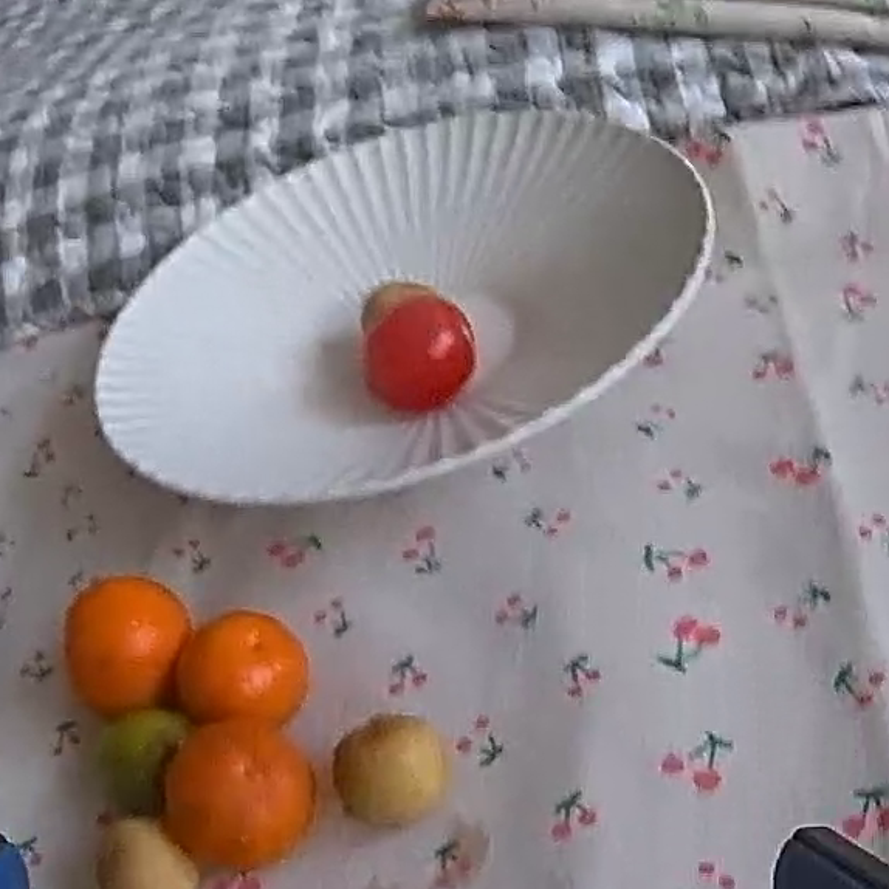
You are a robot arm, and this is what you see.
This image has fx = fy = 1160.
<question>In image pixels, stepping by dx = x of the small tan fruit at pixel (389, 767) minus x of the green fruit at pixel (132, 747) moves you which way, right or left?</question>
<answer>right</answer>
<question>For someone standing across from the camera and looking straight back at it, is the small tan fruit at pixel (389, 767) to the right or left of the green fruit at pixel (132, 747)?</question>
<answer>left</answer>
